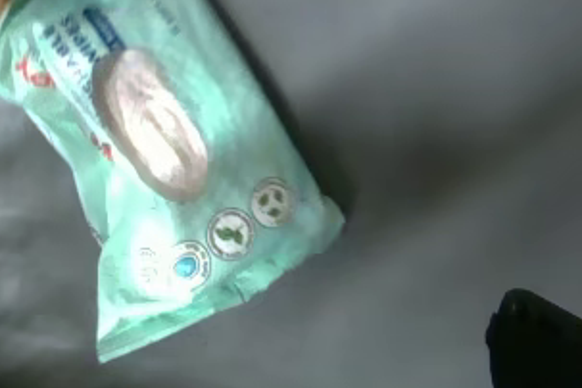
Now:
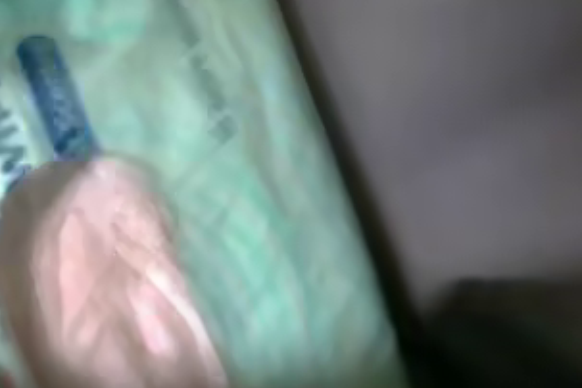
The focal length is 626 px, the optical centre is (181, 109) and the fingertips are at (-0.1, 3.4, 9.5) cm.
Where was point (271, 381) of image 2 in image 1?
[217, 132]
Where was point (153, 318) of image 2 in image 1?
[160, 113]
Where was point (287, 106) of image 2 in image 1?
[202, 17]
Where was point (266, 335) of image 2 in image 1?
[210, 113]
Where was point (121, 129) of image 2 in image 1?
[132, 37]
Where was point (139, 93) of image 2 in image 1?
[136, 21]
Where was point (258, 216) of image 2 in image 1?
[197, 64]
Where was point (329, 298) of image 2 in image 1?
[236, 94]
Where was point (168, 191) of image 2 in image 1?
[156, 59]
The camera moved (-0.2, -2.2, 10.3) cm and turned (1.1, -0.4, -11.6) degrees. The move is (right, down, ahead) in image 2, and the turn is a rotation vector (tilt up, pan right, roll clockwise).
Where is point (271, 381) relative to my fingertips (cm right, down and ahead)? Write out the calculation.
Match in image 1: (217, 132)
Lens distortion: small
With the camera's turn undone = (217, 132) rotated by (-1.1, 0.4, 11.6) degrees = (215, 151)
Shift in y = 151 - 381 = -230 px
Pixels from centre = 151 - 109 = 42 px
Depth = (focal length · move down - pixels from centre · move ahead) / shift = (626 · (-2.2) - 42 · 10.3) / (-230) = (-1377.2 - 432.6) / (-230) = -1809.8 / (-230) = 7.9 cm
Right of the camera = (x - centre x) · depth / focal length = (271 - 181) · 7.9 / 626 = 1.1 cm
Down from the camera = (y - centre y) · depth / focal length = (381 - 109) · 7.9 / 626 = 3.4 cm
From the fingertips = (right, down, depth) - fingertips = (1.1, 3.4, 7.9) - (-0.1, 3.4, 9.5) = (1.2, 0.0, -1.6) cm
If I closed now, would that point be between the fingertips? yes
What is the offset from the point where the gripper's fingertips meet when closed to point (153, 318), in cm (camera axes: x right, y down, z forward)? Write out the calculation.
Match in image 1: (160, 113)
Lens distortion: small
With the camera's turn undone = (160, 113) rotated by (-1.1, 0.4, 11.6) degrees = (163, 121)
Shift in y = 121 - 318 = -197 px
Pixels from centre = 121 - 109 = 12 px
Depth = (focal length · move down - pixels from centre · move ahead) / shift = (626 · (-2.2) - 12 · 10.3) / (-197) = (-1377.2 - 123.6) / (-197) = -1500.8 / (-197) = 7.6 cm
Right of the camera = (x - centre x) · depth / focal length = (153 - 181) · 7.6 / 626 = -0.3 cm
Down from the camera = (y - centre y) · depth / focal length = (318 - 109) · 7.6 / 626 = 2.5 cm
From the fingertips = (right, down, depth) - fingertips = (-0.3, 2.5, 7.6) - (-0.1, 3.4, 9.5) = (-0.2, -0.9, -1.9) cm
If I closed now, would that point be between the fingertips? maybe
